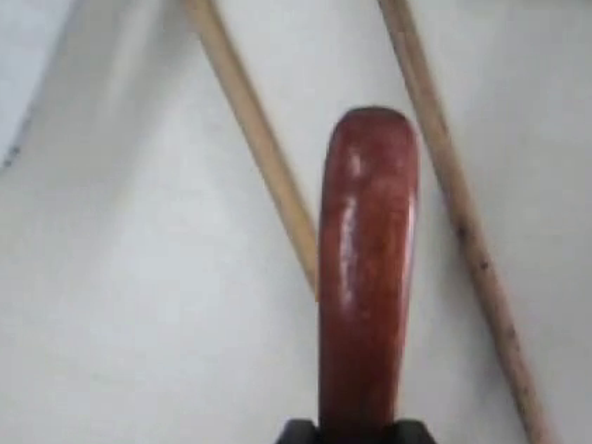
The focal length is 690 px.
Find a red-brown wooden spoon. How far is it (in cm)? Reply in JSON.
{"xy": [370, 184], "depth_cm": 8.8}
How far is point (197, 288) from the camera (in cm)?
18.7
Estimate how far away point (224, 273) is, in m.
0.185
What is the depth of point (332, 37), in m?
0.168
